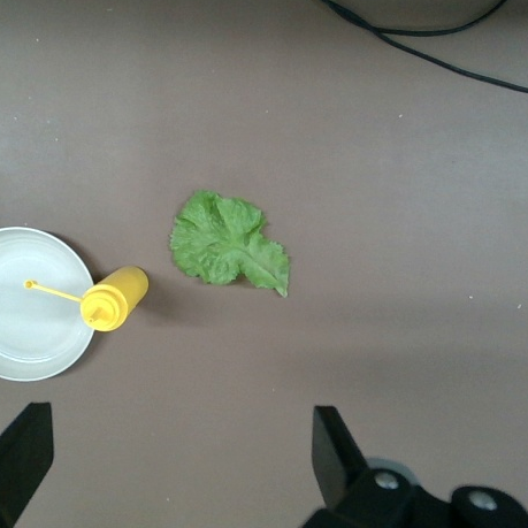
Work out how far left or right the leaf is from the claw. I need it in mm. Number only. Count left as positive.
-19
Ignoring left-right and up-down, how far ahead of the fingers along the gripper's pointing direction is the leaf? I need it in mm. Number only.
398
